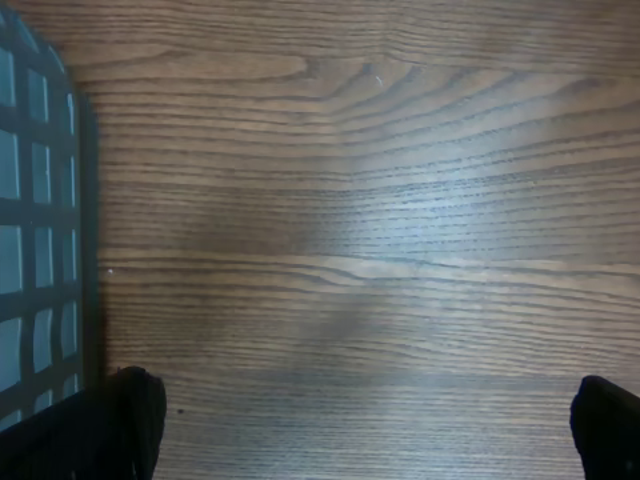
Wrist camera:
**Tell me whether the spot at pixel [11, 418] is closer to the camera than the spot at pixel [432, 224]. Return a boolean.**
True

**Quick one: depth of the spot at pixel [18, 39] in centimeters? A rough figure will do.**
19

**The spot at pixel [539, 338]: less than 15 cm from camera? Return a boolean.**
False

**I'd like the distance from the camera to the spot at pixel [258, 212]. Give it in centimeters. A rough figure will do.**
27

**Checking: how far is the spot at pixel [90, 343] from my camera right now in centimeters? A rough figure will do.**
25

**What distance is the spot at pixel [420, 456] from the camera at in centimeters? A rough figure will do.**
26

